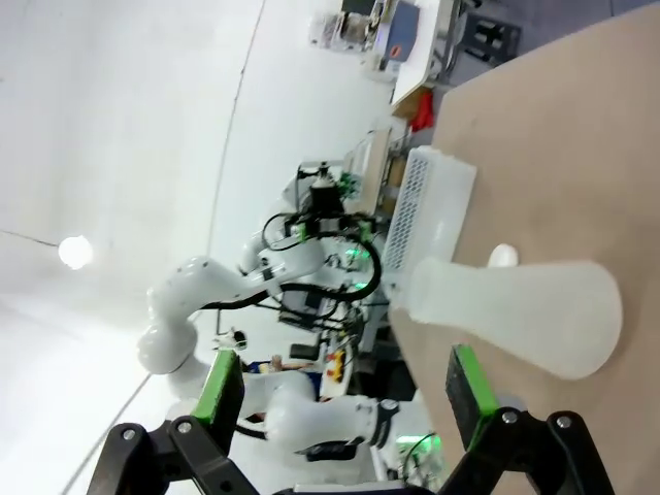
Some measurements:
- the point at (387,392)-the point at (159,390) closer to camera: The point at (387,392).
- less depth (the point at (594,375) vs the point at (475,109)): The point at (594,375).
- farthest of the point at (245,132) and the point at (573,370): The point at (245,132).
- the point at (594,375)–the point at (159,390) distance: 3.63m.
- line length the point at (245,132) to the point at (161,138): 1.03m.
